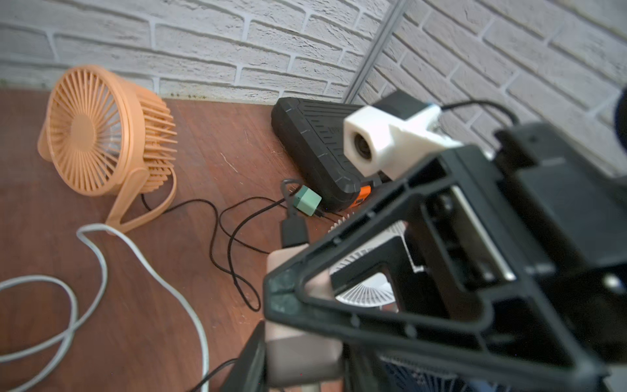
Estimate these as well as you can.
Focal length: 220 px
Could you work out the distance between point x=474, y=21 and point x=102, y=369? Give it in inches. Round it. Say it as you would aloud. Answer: thirty-three inches
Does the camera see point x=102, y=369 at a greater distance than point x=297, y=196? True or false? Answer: false
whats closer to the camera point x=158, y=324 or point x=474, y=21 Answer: point x=158, y=324
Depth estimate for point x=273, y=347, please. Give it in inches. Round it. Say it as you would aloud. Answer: three inches
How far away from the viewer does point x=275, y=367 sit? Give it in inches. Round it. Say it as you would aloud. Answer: three inches
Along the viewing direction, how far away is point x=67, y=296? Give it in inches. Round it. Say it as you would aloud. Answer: eight inches
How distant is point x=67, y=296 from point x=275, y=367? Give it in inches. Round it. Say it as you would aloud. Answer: eleven inches
